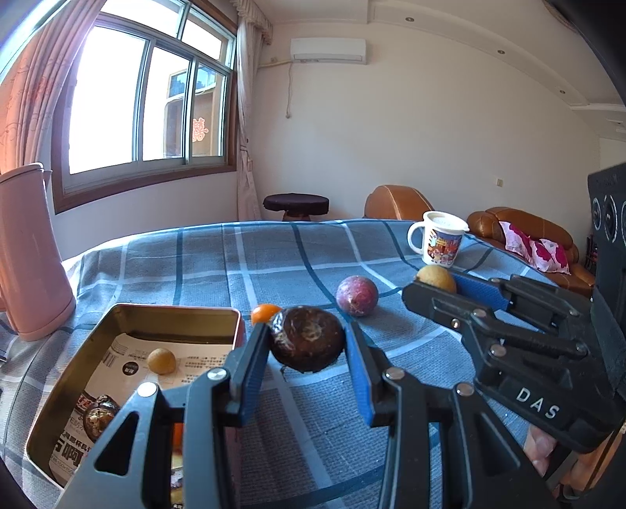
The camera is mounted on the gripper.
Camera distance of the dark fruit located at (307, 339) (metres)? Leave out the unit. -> 0.11
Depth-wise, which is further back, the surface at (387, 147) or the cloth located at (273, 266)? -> surface at (387, 147)
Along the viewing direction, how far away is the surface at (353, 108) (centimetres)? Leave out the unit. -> 206
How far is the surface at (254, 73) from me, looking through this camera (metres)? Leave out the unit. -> 1.86
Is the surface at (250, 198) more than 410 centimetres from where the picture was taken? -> No
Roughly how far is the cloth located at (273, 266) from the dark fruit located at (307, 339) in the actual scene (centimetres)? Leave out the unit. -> 28
